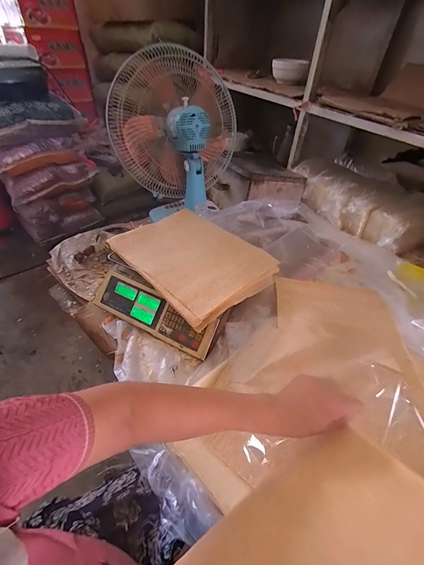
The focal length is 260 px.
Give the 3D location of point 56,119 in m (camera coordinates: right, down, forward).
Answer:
(-0.752, -0.792, 1.278)

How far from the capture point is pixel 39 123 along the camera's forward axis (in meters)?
1.238

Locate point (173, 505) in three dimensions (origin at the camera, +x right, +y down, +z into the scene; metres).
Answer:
(-0.066, 0.380, 0.449)

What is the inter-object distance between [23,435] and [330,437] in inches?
13.69

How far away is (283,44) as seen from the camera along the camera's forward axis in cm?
128.4

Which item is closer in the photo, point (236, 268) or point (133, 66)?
point (236, 268)

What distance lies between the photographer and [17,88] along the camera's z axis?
1.111m

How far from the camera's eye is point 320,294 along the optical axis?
65.9 centimetres

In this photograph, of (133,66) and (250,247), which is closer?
(250,247)

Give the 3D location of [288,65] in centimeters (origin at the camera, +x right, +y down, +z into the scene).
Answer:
(32.7, -93.3, 113.1)

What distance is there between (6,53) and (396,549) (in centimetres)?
197.0

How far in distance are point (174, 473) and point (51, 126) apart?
1.527 m

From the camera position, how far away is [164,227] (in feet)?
2.518

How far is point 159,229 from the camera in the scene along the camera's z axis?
0.763 m

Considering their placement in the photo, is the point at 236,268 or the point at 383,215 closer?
the point at 236,268

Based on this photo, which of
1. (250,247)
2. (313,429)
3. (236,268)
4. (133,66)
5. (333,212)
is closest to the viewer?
(313,429)

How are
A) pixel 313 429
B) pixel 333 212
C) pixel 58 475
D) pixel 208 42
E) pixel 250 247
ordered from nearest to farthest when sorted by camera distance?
pixel 58 475
pixel 313 429
pixel 250 247
pixel 333 212
pixel 208 42

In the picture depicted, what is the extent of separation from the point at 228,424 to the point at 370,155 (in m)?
1.252

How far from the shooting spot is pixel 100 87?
71.45 inches

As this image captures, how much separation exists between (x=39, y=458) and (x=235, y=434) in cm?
33.4

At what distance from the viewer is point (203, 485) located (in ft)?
1.374

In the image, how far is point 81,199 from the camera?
1.607m

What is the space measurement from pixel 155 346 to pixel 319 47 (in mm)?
1062
